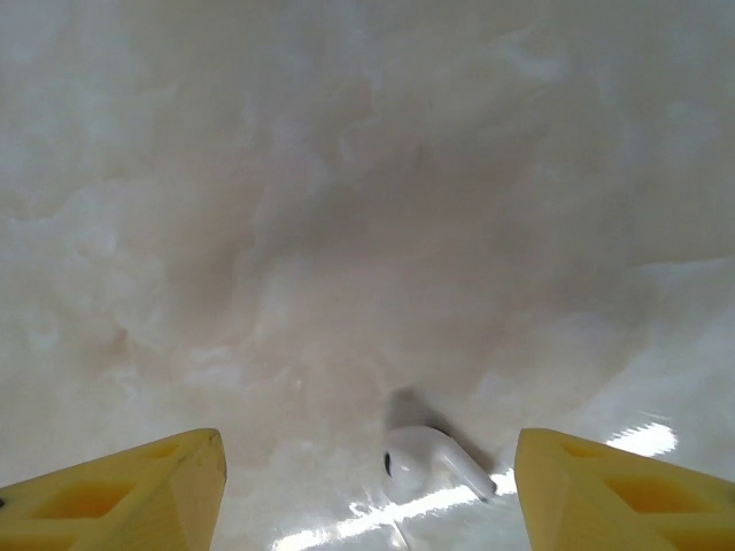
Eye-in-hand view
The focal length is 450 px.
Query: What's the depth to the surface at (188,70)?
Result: 13 centimeters
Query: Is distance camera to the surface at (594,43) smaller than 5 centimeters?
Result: no
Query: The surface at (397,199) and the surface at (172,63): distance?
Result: 8 centimeters
